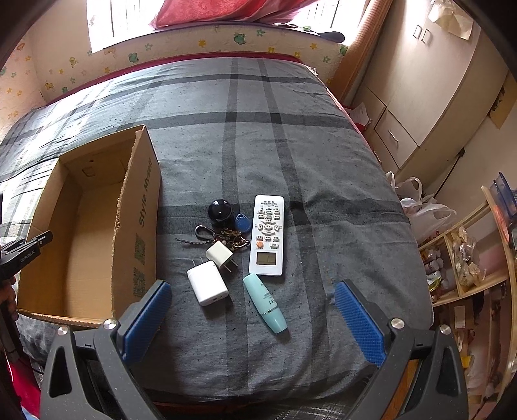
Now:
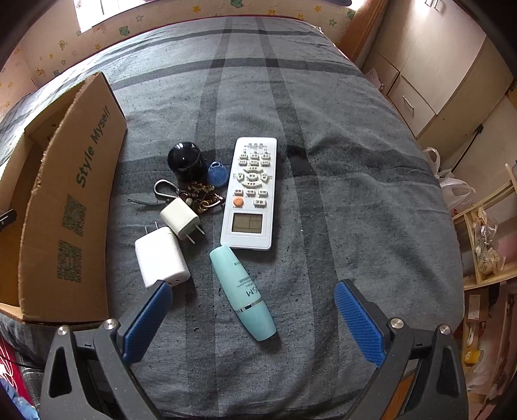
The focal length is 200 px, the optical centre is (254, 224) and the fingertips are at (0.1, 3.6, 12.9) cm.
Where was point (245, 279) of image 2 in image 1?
[267, 294]
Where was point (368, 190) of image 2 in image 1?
[347, 232]
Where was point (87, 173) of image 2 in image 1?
[144, 216]
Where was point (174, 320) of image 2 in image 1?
[217, 324]
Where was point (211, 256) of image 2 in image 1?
[244, 280]
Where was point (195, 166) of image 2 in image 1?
[228, 218]
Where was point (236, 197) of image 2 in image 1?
[258, 241]
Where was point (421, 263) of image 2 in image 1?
[386, 281]
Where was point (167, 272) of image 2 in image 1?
[216, 291]
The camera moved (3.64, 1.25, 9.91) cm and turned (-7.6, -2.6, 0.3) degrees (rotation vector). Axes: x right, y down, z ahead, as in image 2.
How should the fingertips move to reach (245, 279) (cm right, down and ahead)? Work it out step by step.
Same point in image 1: (267, 294)
Lens distortion: small
Corrected for the turn = (267, 294) rotated by (7.6, 2.6, -0.3) degrees = (276, 266)
Parallax in x = 276 − 245 = 31 px
Pixels from centre = 276 − 254 = 22 px
Depth = (focal length × move right − pixels from centre × move ahead) / parallax = (200 × 3.64 − 22 × 9.91) / 31 = (728 − 218.02) / 31 = 509.98 / 31 = 16.5 cm
Right of the camera ≈ -0.8 cm
Down from the camera ≈ 4.7 cm
From the fingertips = (right, down, depth) − fingertips = (-0.8, 4.7, 16.5) − (0.1, 3.6, 12.9) = (-0.9, 1.1, 3.6) cm
Between the fingers? no
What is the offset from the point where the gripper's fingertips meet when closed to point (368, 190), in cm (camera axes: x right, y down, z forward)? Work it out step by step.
Same point in image 1: (347, 232)
Lens distortion: too large to triangulate
Estimated depth ≈ 20.2 cm
Right of the camera ≈ 13.2 cm
Down from the camera ≈ -3.9 cm
From the fingertips = (right, down, depth) − fingertips = (13.2, -3.9, 20.2) − (0.1, 3.6, 12.9) = (13.1, -7.5, 7.3) cm
Between the fingers? no
